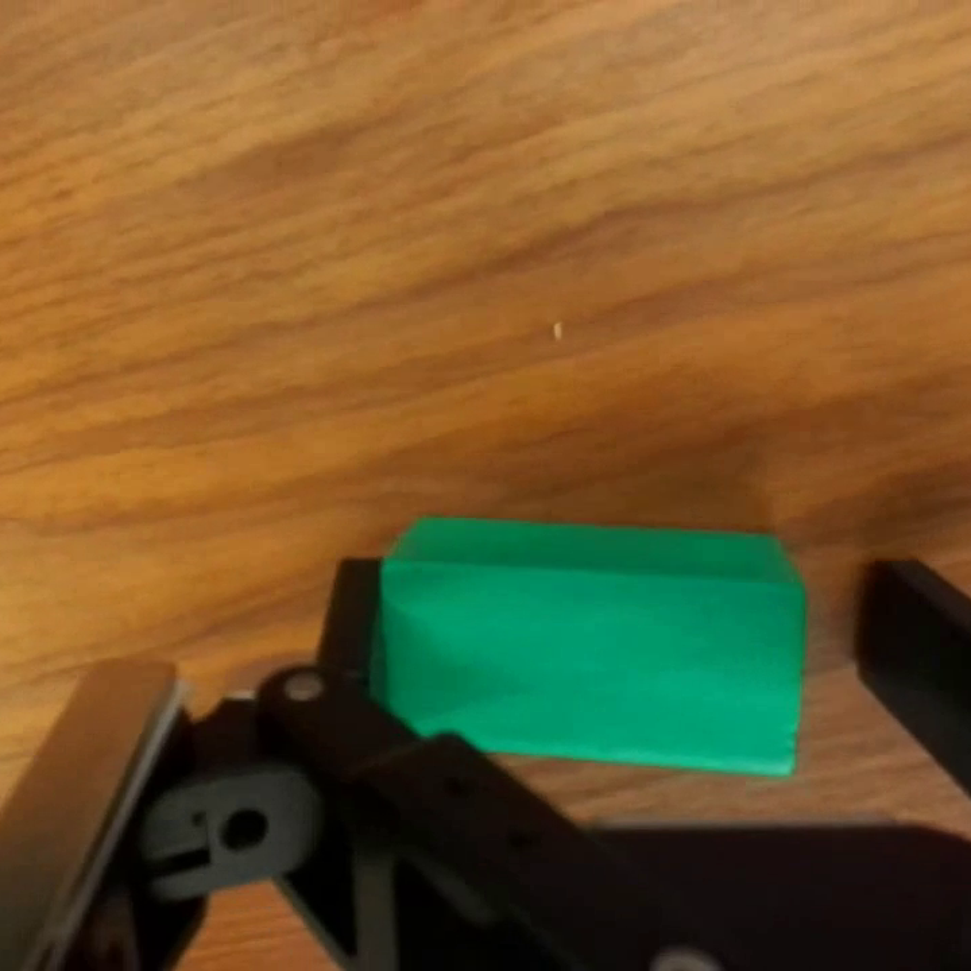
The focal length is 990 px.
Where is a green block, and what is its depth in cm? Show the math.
Position in the image: (592, 669)
Edges: (574, 759), (592, 526)
Apparent span = √((592 - 574)² + (759 - 526)²) = 234 px
Real span ≈ 3.7 cm
Distance = focal length · real span / apparent span = 990 · 3.7 / 234 = 15.7 cm
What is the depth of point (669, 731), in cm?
14.7
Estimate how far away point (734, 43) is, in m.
0.147
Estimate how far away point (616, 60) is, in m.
0.151
